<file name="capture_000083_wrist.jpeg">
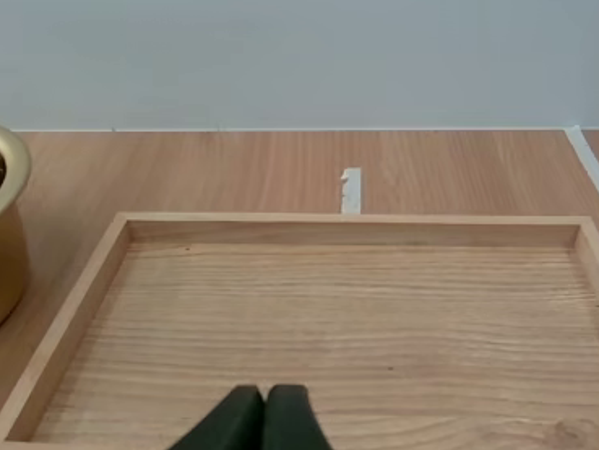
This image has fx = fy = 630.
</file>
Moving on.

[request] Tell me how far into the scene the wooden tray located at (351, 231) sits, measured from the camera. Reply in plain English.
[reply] Close to 13.4 in.
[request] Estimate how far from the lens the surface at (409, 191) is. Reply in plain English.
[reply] Somewhere near 15.9 in.
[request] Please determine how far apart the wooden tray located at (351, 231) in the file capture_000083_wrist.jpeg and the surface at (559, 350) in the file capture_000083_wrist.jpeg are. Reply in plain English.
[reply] My estimate is 4.9 in.
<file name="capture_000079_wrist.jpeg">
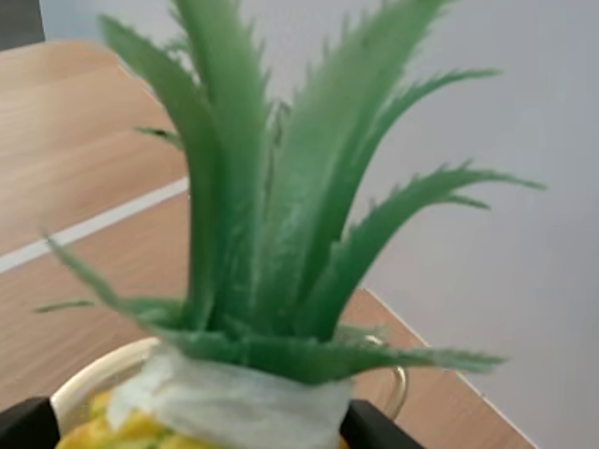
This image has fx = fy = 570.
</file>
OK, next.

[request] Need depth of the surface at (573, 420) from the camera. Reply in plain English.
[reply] Roughly 12.9 in from the viewpoint.
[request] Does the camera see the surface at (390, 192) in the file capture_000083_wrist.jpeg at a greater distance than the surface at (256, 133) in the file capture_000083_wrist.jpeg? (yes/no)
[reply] no
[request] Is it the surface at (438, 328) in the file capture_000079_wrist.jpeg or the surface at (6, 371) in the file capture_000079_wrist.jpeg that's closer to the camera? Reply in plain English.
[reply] Closer: the surface at (6, 371) in the file capture_000079_wrist.jpeg
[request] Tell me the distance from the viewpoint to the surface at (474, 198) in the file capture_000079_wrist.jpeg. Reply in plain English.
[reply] I'd estimate 12.5 in.
